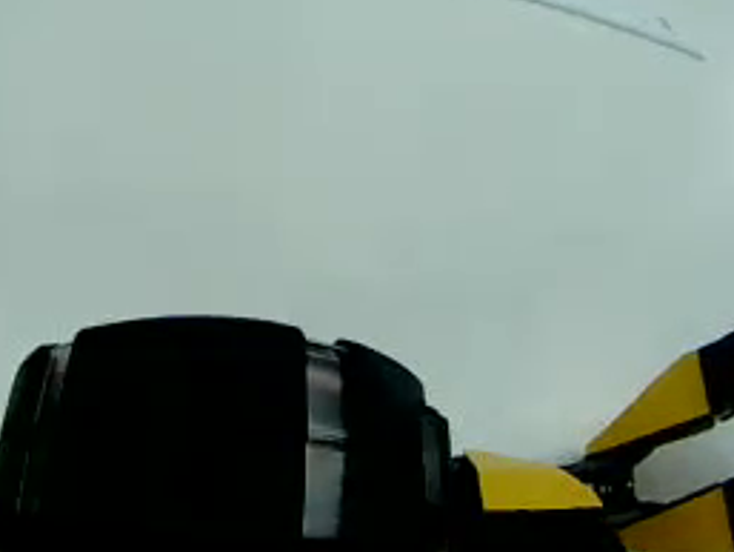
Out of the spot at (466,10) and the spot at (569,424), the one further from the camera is the spot at (466,10).
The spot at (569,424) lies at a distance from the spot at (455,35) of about 219 mm.
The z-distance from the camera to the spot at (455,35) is 319 mm.
